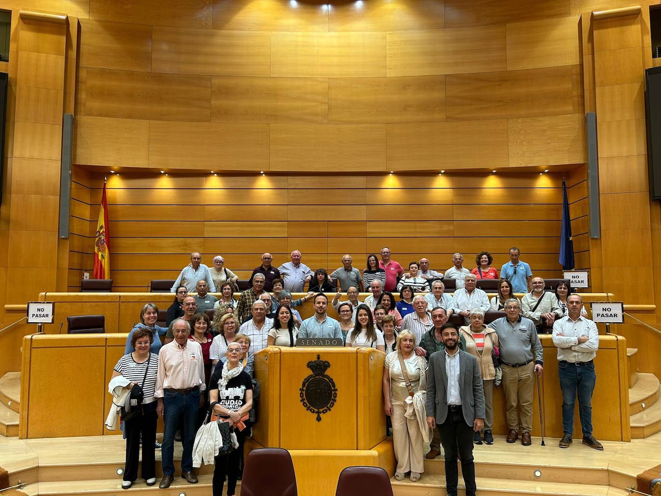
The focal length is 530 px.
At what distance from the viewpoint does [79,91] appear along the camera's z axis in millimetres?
9711

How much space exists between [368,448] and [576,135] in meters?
7.50

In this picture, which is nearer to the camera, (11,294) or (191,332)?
(191,332)

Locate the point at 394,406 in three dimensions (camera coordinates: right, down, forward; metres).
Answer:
(0.55, 1.38, 4.61)

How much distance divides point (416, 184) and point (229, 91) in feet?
13.1

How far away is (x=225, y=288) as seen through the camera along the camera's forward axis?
244 inches

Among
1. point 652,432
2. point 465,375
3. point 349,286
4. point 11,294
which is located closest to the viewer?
point 465,375

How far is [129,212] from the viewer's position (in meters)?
10.3

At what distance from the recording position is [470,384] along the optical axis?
4281mm

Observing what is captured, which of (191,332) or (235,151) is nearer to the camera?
(191,332)

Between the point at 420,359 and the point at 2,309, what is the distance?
7.39 metres

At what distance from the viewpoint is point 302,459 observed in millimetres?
4195

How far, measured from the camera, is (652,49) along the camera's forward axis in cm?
903

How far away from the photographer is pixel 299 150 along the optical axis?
397 inches

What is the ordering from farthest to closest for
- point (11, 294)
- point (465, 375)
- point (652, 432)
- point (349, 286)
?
point (11, 294)
point (349, 286)
point (652, 432)
point (465, 375)

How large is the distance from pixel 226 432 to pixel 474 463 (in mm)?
2091

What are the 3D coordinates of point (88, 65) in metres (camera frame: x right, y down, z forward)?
(-4.45, -3.36, 9.77)

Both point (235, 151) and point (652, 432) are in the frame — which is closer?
point (652, 432)

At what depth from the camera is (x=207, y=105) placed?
10086 mm

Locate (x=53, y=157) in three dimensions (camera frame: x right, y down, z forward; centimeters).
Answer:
(-479, -156, 919)

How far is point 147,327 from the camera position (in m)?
4.64

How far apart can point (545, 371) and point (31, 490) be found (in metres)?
4.88

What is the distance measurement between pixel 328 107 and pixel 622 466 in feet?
25.1
